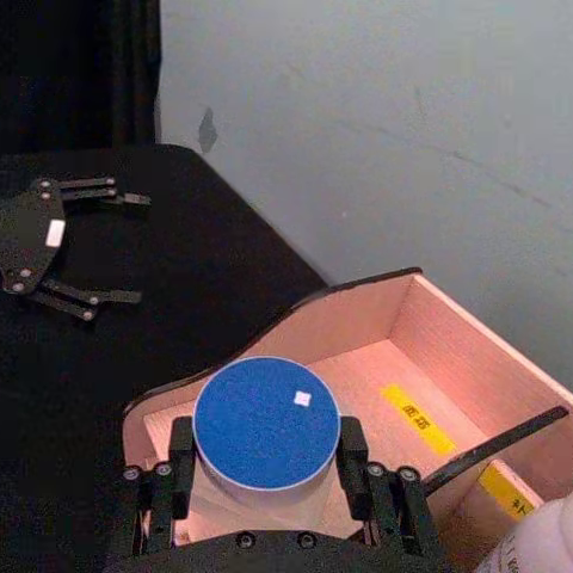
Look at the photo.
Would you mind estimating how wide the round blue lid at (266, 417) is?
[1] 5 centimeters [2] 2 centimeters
1
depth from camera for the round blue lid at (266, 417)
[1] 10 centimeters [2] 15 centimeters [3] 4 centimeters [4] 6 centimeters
2
